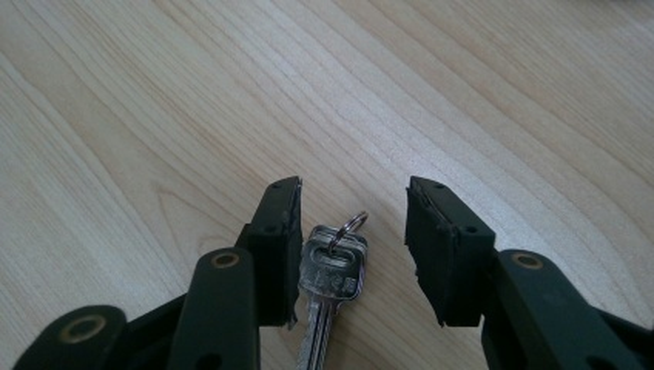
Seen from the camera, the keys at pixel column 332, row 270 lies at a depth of 119 millimeters.
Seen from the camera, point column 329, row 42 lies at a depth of 144 millimeters.
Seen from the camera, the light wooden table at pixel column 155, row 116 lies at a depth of 146 millimeters.
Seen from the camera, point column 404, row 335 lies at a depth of 125 millimeters.
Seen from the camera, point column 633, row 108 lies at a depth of 130 millimeters.
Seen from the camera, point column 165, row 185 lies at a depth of 141 millimeters.
